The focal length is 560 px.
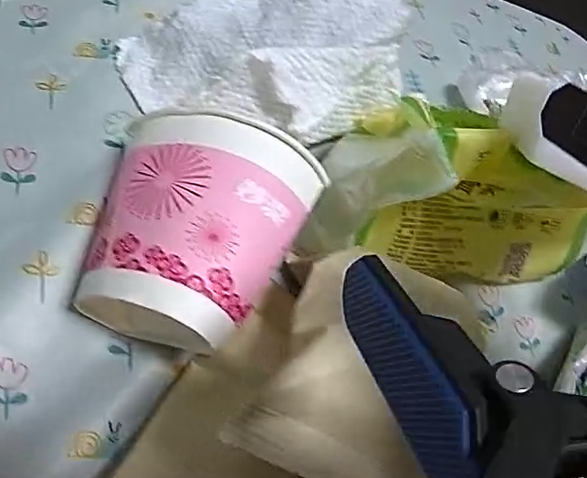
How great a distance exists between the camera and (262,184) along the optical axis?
0.209 meters

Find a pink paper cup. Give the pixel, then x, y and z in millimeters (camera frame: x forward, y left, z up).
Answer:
[197, 224], at (194, 33, 5)

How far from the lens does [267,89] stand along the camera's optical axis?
0.253 meters

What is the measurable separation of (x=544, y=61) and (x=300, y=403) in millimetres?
395

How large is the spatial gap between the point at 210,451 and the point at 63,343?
0.074 meters

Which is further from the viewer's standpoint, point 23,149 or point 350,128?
point 350,128

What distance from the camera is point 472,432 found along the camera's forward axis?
0.083m

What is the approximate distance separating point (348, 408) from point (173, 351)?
3.59 inches

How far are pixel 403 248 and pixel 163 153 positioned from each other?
0.116 metres

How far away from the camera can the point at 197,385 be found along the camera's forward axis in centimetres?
20.6

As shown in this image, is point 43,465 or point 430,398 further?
point 43,465

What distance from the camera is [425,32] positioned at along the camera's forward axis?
1.243 ft

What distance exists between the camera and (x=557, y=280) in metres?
0.321

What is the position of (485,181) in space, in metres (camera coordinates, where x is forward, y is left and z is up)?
(0.238, -0.085, 0.021)

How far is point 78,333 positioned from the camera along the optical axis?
21.0cm

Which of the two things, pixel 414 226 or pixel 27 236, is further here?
pixel 414 226

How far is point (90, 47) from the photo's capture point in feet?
0.884

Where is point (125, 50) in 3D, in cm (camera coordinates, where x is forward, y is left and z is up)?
(27.3, 8.7, 9.8)
